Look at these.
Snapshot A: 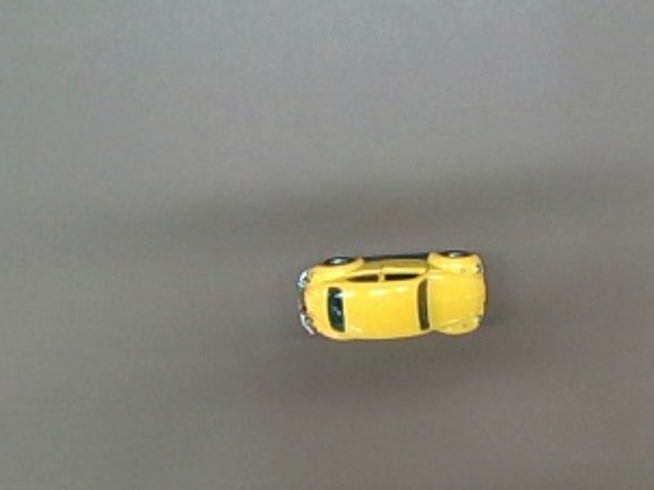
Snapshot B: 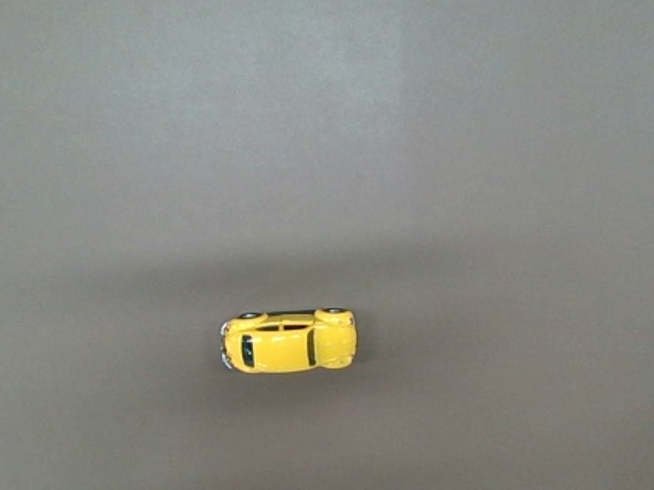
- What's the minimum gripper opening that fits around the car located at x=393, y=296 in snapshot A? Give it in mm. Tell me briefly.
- Around 47 mm, I'd say.
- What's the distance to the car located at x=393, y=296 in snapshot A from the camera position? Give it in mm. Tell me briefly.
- 470 mm from the camera.
